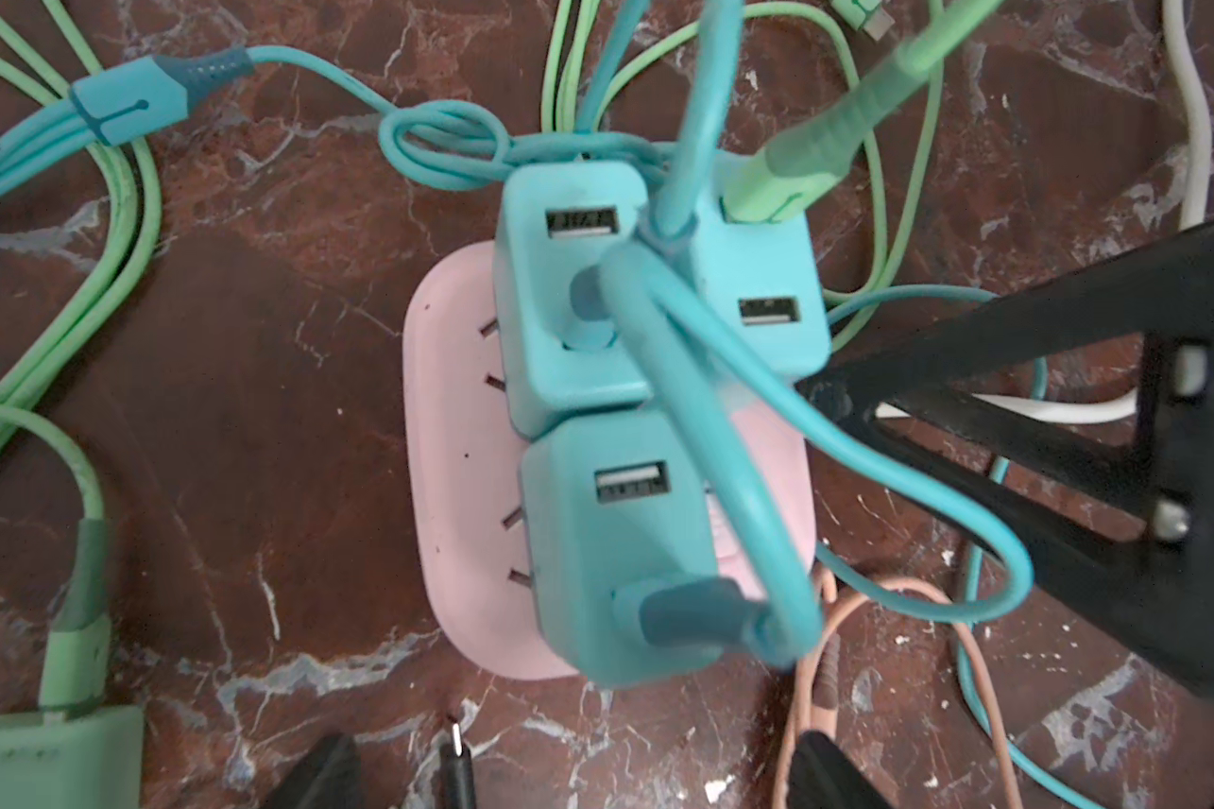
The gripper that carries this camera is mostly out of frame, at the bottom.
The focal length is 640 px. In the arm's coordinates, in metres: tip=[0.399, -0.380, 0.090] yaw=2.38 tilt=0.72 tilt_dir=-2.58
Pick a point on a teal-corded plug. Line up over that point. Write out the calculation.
Teal-corded plug: at (640, 613)
Spot straight below the gripper: (509, 685)
Gap right in the picture ≈ 0.009 m
Gap up in the picture ≈ 0.021 m
Picture right, in the arm's axes = (cos(yaw), sin(yaw)) = (cos(2.38), sin(2.38)) = (-0.724, 0.690)
Picture up, in the arm's axes = (-sin(yaw), cos(yaw)) = (-0.690, -0.724)
Move = gap right · picture right + gap up · picture up = 0.009 · (-0.724, 0.690) + 0.021 · (-0.690, -0.724) = (-0.021, -0.009) m
Goal = tip + move = (0.399, -0.380) + (-0.021, -0.009) = (0.378, -0.389) m
Distance to move = √((-0.021)² + (-0.009)²) = 0.023 m
Lined up before the move (within 0.02 m)? 0.023 ≥ 0.02, so no
